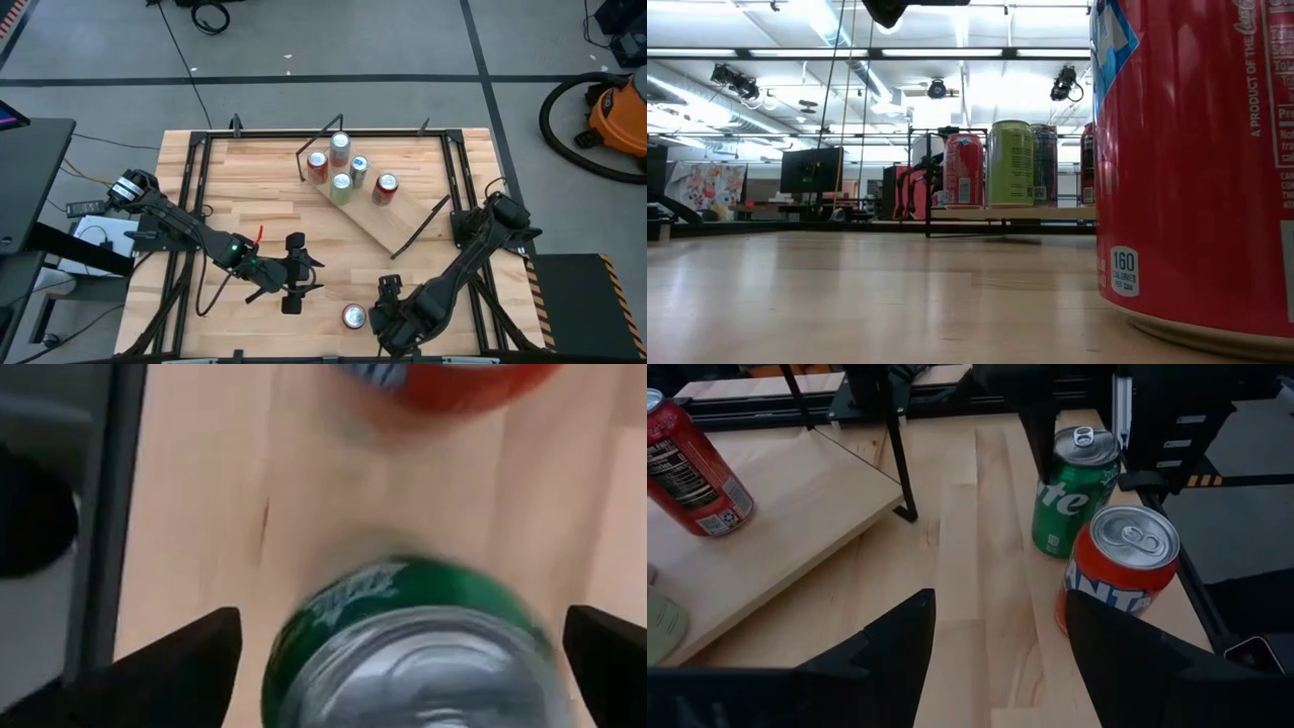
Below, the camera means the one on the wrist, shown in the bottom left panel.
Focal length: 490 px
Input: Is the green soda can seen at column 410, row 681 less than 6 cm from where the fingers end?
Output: Yep.
